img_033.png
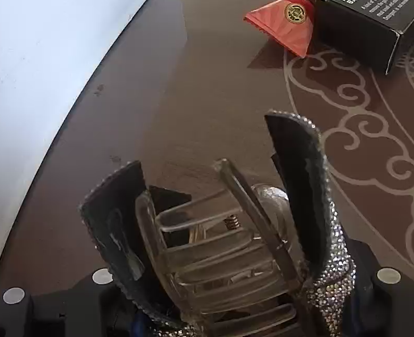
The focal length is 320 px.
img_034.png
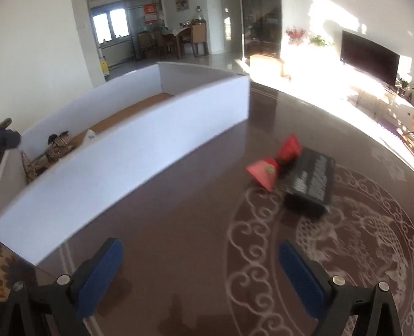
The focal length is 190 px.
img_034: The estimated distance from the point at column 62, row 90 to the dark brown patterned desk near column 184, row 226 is 2308 mm.
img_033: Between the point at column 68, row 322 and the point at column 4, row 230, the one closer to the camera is the point at column 68, row 322.
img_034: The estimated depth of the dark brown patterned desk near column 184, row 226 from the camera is 209 mm.
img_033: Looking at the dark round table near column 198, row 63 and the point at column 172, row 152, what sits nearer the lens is the point at column 172, row 152.
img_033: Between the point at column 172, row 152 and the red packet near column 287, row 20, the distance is 106 mm.
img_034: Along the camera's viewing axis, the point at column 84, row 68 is 1622 mm out.
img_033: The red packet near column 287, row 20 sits 176 mm from the camera.
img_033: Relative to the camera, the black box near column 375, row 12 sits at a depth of 155 mm.
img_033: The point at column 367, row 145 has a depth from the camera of 144 mm.
